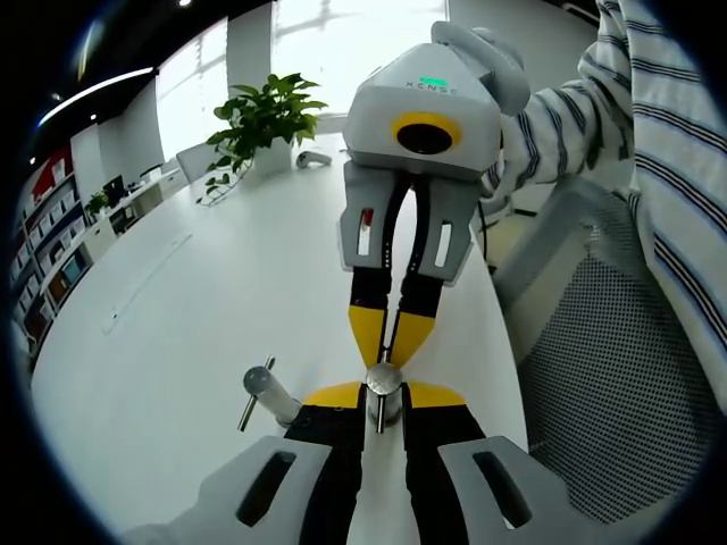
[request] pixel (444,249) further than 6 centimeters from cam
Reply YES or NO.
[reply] YES
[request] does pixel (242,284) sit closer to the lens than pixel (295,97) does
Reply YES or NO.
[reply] YES
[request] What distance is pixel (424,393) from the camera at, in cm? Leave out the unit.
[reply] 9.5
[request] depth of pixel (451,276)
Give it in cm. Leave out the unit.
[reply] 13.1
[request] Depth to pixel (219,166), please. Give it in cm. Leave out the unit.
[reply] 55.5
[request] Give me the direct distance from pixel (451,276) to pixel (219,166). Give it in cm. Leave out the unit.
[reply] 75.6
